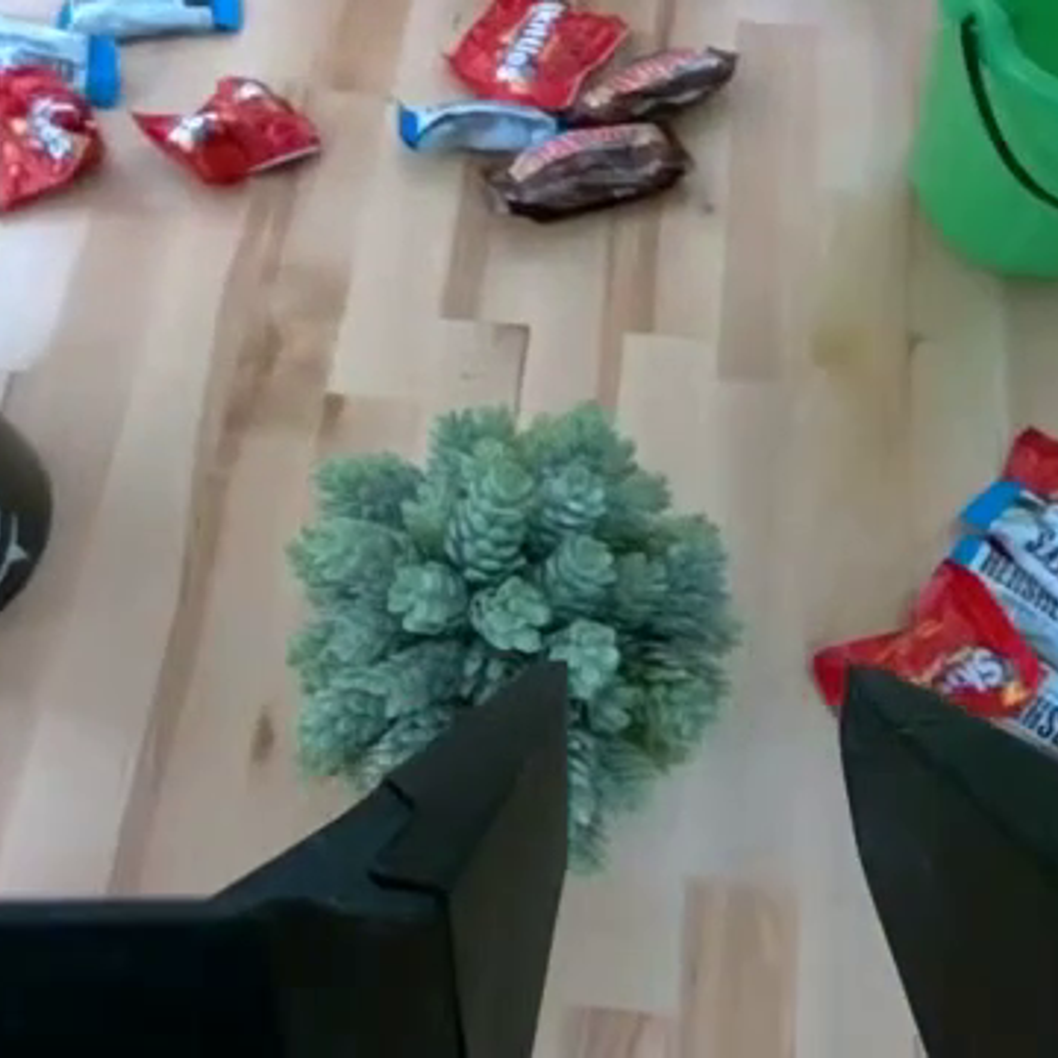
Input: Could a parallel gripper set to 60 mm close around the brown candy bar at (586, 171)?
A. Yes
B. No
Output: A
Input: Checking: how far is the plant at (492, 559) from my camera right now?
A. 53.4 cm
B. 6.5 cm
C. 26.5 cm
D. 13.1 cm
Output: C
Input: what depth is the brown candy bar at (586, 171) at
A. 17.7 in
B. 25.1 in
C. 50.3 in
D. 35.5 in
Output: A
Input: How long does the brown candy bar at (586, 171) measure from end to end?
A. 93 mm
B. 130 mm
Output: A
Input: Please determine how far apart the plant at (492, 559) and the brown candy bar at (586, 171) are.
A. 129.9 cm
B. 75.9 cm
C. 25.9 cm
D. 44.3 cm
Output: C
